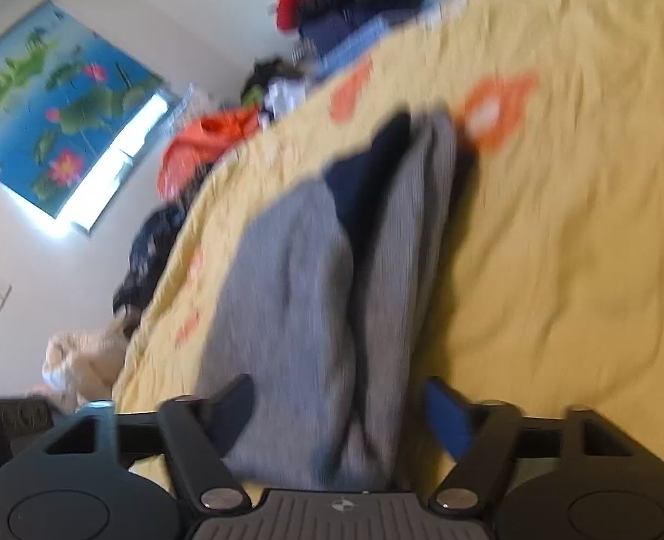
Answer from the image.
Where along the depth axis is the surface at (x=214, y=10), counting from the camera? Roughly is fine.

Approximately 90 inches.

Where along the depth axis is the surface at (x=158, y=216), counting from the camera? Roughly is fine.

Approximately 45 inches.

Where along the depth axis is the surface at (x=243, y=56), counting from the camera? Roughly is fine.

Approximately 102 inches.

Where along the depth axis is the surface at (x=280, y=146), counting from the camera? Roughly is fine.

Approximately 25 inches.

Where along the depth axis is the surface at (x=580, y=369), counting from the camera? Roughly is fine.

Approximately 5 inches.

